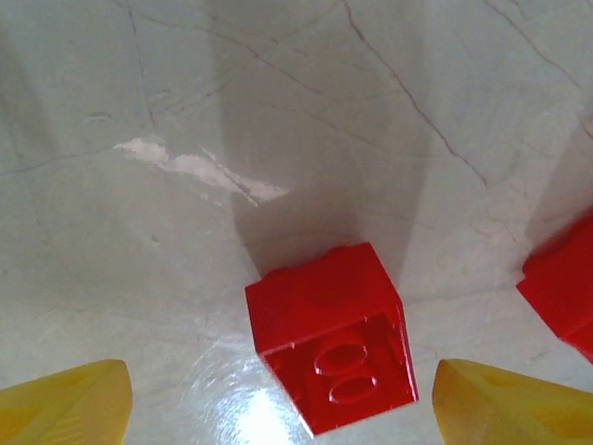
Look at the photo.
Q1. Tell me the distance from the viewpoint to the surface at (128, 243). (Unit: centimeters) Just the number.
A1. 9

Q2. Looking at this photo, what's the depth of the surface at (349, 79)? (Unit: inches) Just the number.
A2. 3

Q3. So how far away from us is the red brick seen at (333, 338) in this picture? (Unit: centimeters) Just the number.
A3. 9

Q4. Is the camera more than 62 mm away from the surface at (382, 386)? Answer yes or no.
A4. yes

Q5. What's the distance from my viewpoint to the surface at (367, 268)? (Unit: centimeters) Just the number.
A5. 9

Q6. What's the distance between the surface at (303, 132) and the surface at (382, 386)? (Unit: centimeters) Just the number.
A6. 7

